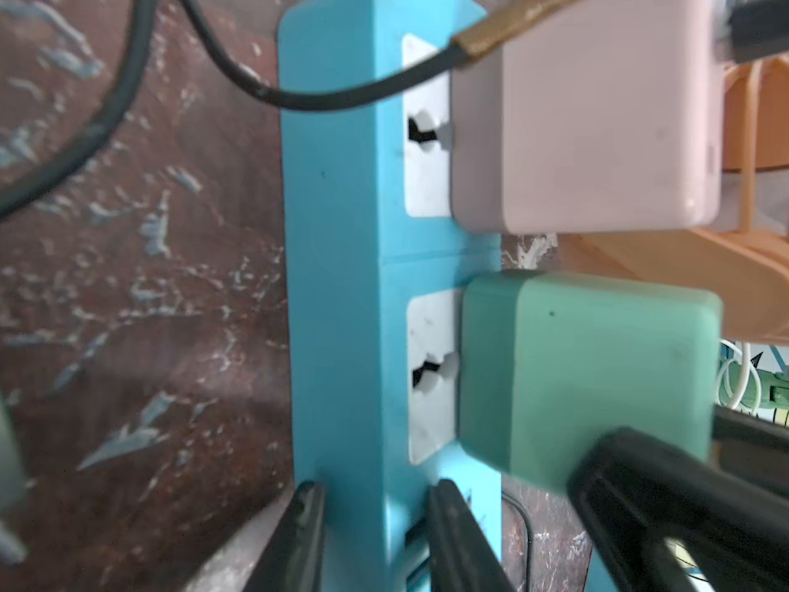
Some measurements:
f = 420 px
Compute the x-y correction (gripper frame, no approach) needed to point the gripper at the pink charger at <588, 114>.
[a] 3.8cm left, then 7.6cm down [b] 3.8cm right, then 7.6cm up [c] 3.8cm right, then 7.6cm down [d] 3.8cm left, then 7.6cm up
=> b
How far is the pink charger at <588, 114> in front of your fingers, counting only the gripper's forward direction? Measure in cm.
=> 1.3cm
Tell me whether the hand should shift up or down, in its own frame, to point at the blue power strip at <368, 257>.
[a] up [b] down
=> a
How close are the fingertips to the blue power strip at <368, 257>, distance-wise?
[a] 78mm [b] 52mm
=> b
